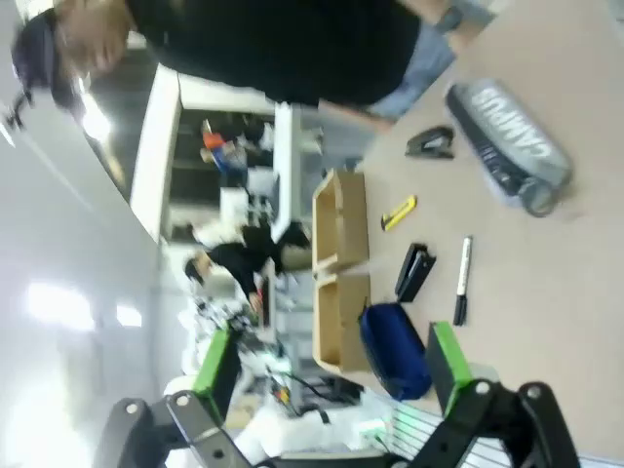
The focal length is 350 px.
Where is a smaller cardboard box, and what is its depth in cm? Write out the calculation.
Location: (343, 294)
Edge pixels: (341, 275), (341, 371)
Span in the image = 371 - 275 = 96 px
Real span ≈ 23.2 cm
Depth = focal length × real span / span in the image = 350 × 23.2 / 96 = 84.6 cm
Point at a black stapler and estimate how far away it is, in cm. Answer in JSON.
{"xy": [419, 262], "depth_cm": 60.5}
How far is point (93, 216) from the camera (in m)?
2.790
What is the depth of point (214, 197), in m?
5.511
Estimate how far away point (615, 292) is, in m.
0.254
